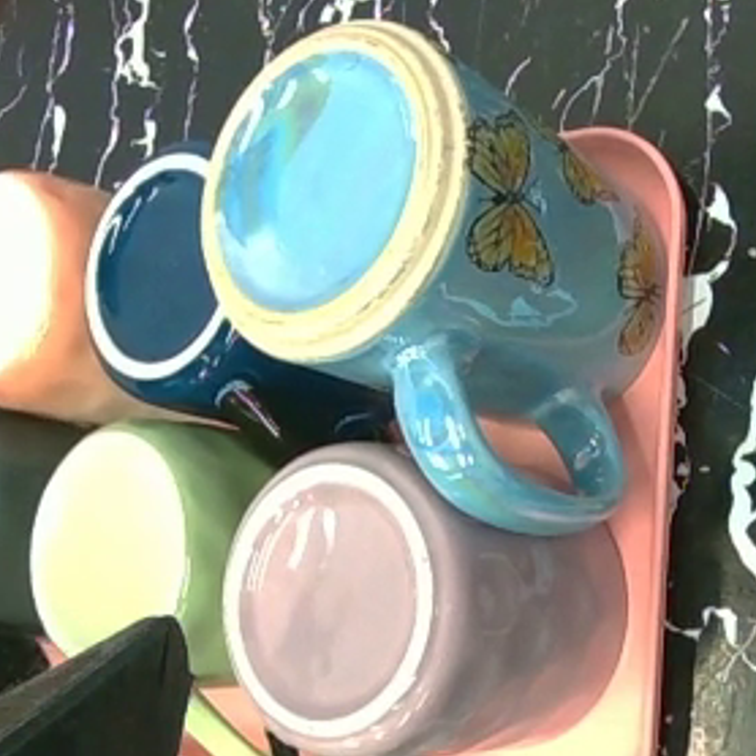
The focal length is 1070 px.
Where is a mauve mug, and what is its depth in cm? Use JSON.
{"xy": [384, 626], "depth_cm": 26.3}
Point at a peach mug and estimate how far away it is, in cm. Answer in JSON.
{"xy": [4, 286], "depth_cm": 35.6}
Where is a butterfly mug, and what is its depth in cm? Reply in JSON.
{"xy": [411, 191], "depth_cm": 23.5}
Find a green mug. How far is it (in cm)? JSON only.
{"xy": [140, 545], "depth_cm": 31.1}
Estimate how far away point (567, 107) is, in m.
0.355
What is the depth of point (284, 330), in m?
0.254
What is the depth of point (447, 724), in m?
0.268
